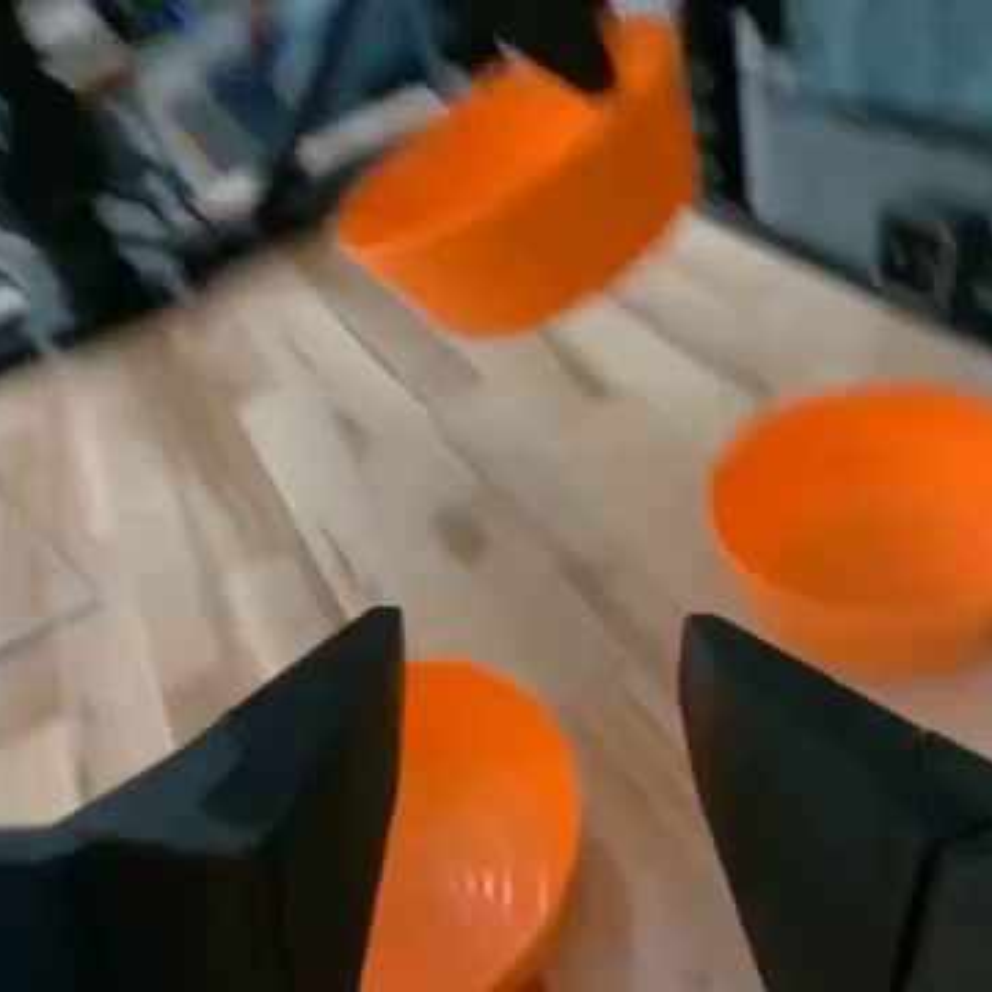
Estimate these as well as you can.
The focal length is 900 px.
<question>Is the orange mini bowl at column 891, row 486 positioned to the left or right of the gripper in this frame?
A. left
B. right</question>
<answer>B. right</answer>
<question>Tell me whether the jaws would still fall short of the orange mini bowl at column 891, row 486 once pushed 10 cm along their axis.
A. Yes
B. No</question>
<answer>A. Yes</answer>
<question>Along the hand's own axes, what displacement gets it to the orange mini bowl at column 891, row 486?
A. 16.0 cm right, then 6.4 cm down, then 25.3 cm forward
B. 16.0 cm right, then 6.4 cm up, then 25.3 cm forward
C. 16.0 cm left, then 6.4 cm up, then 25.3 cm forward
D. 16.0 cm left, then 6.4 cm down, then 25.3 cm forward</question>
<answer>A. 16.0 cm right, then 6.4 cm down, then 25.3 cm forward</answer>
